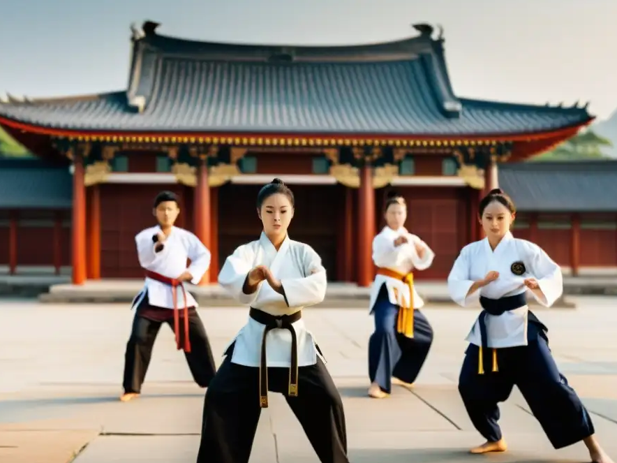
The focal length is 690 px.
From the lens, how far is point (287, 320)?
367 cm

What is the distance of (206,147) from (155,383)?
445 inches

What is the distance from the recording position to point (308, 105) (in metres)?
19.4

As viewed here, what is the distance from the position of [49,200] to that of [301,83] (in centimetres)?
815

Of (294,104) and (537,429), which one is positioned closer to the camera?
(537,429)

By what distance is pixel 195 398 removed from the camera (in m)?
5.87

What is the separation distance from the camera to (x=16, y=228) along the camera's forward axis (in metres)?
20.1

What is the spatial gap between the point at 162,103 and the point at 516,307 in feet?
54.1

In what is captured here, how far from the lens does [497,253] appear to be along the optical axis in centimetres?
425

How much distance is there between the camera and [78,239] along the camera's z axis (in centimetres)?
1685

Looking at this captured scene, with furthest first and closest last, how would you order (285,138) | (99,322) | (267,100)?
1. (267,100)
2. (285,138)
3. (99,322)

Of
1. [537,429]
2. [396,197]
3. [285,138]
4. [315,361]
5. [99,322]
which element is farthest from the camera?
[285,138]

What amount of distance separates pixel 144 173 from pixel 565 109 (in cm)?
1116

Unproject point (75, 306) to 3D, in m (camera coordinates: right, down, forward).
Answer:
(-5.14, 1.65, 15.16)

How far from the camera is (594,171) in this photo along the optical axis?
74.1 ft

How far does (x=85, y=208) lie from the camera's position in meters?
17.5

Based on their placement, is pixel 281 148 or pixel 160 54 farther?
pixel 160 54

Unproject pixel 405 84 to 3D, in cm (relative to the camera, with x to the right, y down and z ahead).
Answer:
(293, -447, 2099)

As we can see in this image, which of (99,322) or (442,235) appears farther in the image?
(442,235)

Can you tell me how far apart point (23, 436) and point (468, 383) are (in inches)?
113

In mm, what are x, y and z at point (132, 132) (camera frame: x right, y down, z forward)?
(-4162, -2341, 16210)

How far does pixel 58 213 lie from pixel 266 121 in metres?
7.12

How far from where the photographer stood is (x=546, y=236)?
21.1m
